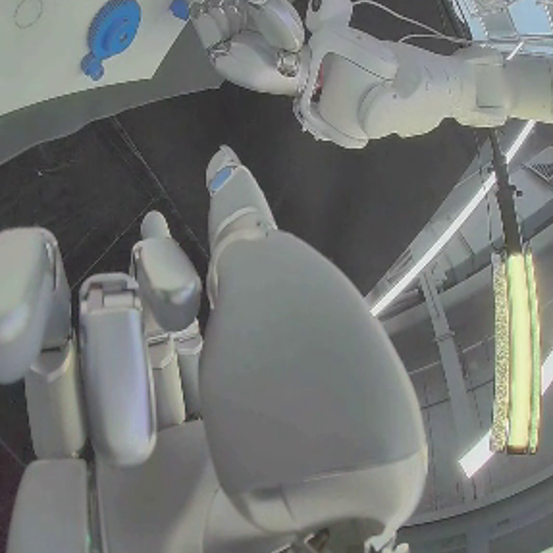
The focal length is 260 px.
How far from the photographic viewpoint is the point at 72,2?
0.118 m

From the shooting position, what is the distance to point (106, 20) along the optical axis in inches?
6.18

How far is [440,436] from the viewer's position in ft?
7.972

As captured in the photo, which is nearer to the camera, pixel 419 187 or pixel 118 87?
pixel 118 87

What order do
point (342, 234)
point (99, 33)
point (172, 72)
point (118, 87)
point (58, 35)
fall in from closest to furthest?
point (58, 35), point (99, 33), point (118, 87), point (172, 72), point (342, 234)

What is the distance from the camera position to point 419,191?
126.1 centimetres

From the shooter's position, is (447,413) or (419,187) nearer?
(419,187)

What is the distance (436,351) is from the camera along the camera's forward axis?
8.615ft

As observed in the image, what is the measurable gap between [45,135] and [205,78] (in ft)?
1.512

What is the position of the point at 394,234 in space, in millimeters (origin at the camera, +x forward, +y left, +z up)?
(1307, -622, 171)

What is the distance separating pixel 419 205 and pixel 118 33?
1451 mm

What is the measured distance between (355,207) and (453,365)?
6.381 ft

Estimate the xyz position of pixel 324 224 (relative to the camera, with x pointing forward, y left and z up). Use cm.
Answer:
(119.2, -22.4, 18.9)

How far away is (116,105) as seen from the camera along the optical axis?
0.316m

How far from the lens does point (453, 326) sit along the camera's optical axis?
106.30 inches

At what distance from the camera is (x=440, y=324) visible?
97.81 inches

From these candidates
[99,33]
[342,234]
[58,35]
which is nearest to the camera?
[58,35]

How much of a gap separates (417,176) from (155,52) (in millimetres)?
1304

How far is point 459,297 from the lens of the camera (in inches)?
110.95

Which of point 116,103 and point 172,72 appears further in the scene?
point 172,72

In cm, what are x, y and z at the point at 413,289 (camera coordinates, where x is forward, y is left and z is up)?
(297.4, -166.6, -14.0)

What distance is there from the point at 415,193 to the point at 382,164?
0.261m

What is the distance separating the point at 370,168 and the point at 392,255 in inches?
16.08
